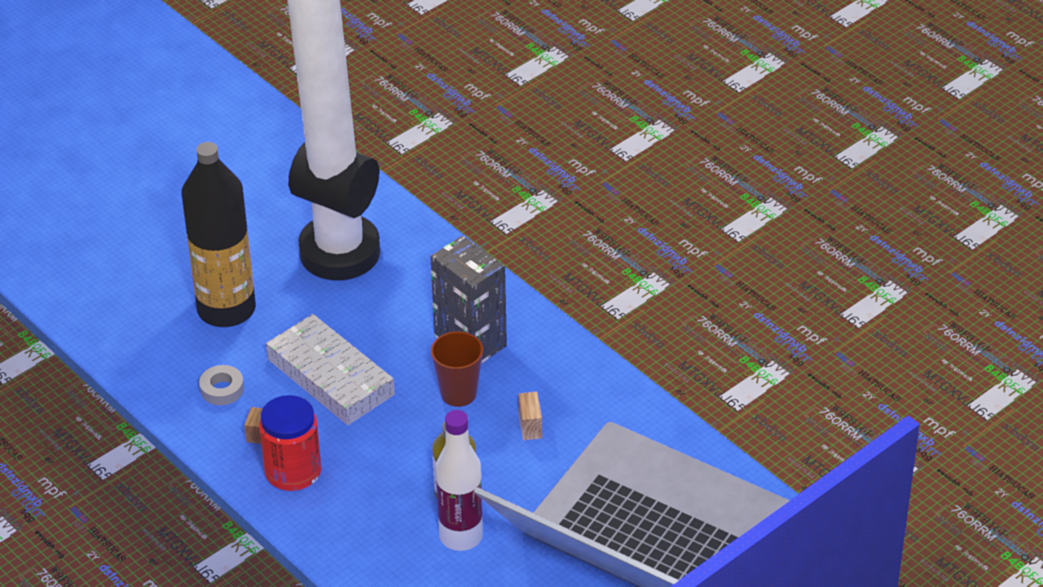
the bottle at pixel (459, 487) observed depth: 11.7 ft
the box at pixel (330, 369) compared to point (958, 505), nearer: the box at pixel (330, 369)
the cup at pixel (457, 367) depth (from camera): 12.4 ft
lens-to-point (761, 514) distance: 12.1 ft
